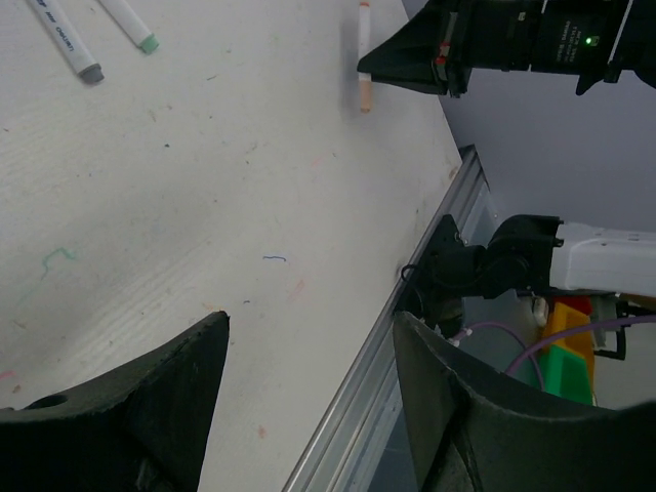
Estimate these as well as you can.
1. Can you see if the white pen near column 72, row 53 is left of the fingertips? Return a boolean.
True
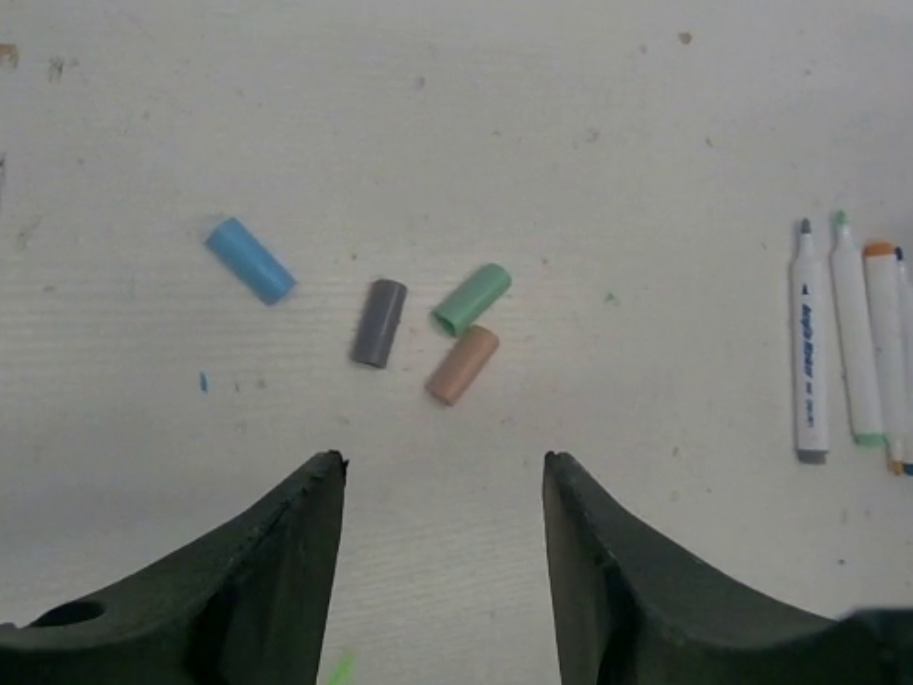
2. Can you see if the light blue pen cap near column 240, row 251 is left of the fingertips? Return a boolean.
True
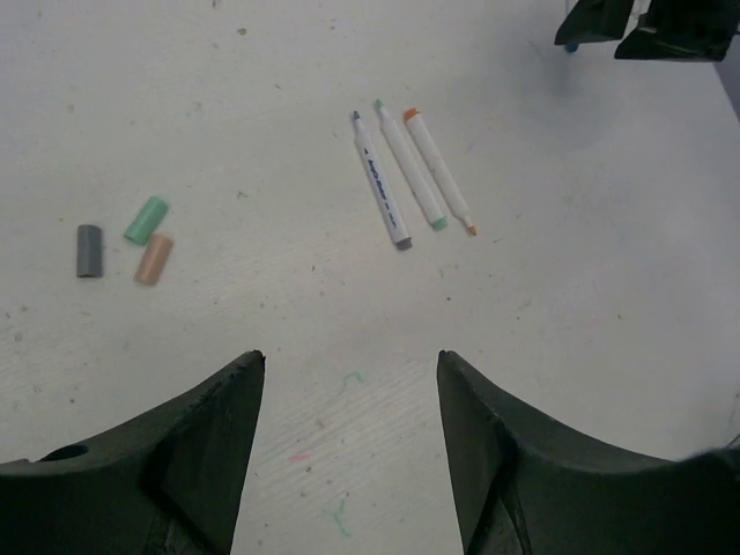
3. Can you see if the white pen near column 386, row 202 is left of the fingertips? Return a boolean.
False
